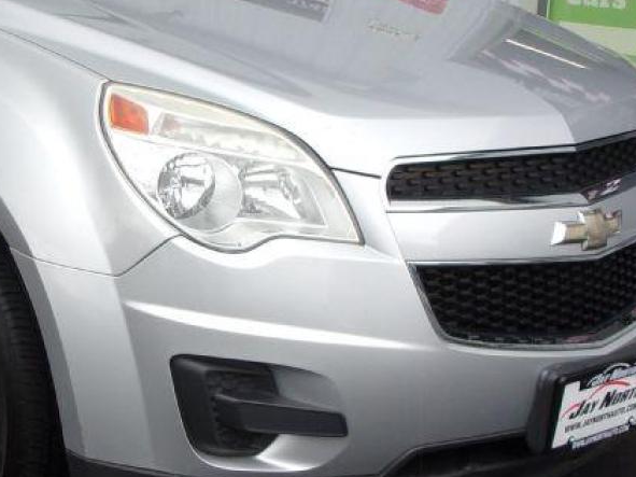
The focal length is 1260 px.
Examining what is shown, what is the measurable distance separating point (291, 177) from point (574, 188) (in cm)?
65

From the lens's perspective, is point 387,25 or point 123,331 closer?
point 123,331

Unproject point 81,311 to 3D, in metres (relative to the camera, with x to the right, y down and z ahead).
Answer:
(-0.45, 0.14, 2.39)

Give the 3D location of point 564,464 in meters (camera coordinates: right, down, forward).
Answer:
(0.52, 0.48, 2.77)

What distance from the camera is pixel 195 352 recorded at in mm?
2335

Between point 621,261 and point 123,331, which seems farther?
point 621,261

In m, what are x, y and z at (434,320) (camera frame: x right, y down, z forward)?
(0.22, 0.15, 2.43)

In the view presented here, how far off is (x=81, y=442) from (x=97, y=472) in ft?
0.22

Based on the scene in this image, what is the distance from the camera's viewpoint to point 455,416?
97.2 inches

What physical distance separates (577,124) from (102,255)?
3.49 ft

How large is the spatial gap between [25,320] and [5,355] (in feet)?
0.27

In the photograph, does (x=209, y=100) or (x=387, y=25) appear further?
(x=387, y=25)

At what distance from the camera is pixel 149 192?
7.82 feet

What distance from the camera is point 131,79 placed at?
98.2 inches

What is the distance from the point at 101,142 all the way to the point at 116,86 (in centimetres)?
13

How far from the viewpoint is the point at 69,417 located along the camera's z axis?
246 cm

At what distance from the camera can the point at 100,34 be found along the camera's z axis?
2655 millimetres

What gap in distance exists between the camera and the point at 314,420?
2.38 meters

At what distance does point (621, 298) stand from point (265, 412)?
897mm

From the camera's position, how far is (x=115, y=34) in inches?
105

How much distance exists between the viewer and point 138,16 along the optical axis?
286 cm
